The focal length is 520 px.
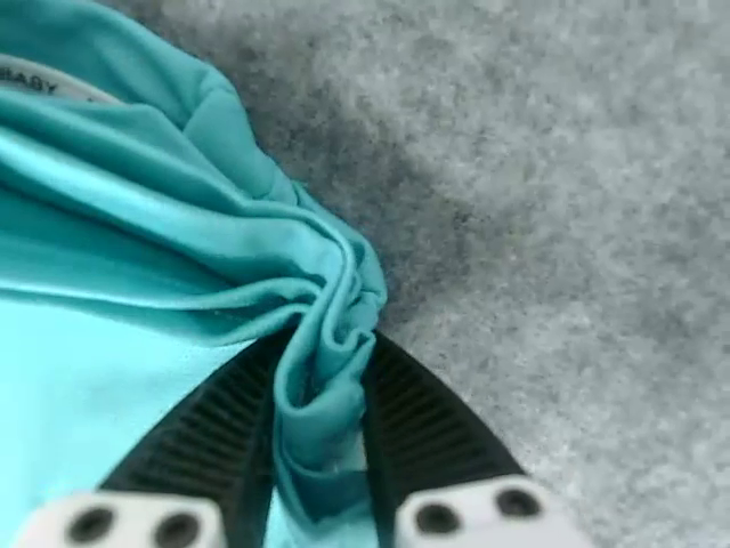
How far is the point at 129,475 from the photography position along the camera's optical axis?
83mm

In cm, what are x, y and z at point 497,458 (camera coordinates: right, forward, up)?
(2.4, 8.8, -3.2)

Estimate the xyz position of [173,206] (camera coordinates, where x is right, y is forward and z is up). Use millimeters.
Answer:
(-45, 126, 15)

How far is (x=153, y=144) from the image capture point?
0.411ft

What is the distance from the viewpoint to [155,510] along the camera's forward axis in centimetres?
7.4

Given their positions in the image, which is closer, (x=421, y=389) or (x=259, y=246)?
(x=421, y=389)

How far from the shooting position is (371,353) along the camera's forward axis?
0.120 m

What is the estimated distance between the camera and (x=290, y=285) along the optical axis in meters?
0.130

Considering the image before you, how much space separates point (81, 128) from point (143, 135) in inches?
0.58

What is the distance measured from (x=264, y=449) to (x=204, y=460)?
0.50 inches

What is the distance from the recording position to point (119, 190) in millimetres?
125

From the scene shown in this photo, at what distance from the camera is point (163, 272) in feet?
0.448

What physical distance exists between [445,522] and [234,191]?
0.087 m

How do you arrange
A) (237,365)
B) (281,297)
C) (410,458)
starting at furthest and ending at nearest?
(281,297) > (237,365) > (410,458)

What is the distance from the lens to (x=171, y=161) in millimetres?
125

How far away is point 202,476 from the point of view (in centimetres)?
8.4

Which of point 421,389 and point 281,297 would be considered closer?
point 421,389

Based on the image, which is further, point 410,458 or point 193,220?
point 193,220

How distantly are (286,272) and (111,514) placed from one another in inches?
2.72

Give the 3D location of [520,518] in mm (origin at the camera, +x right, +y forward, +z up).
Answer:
(24, 77, -37)

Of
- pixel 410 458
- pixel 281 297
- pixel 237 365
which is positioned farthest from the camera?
pixel 281 297

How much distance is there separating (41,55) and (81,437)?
110 millimetres
